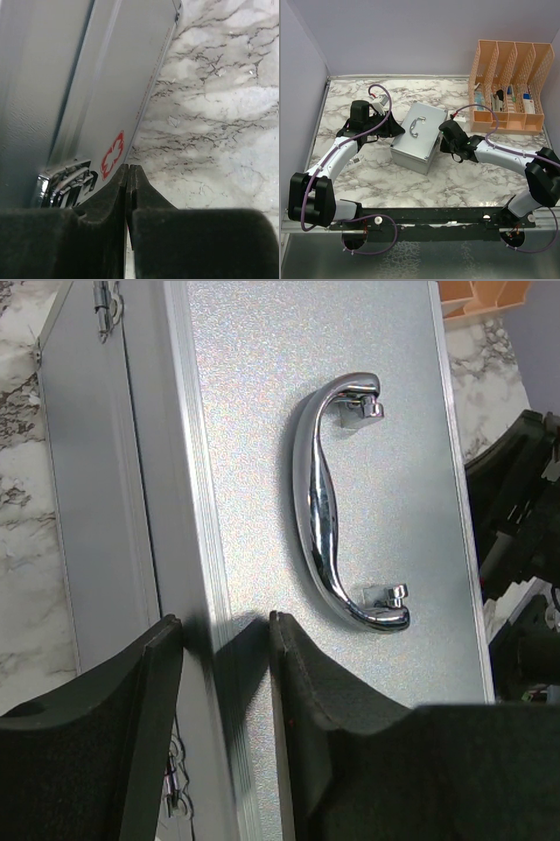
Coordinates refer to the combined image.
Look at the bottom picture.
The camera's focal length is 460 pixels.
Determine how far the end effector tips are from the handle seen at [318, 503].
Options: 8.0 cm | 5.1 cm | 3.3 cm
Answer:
5.1 cm
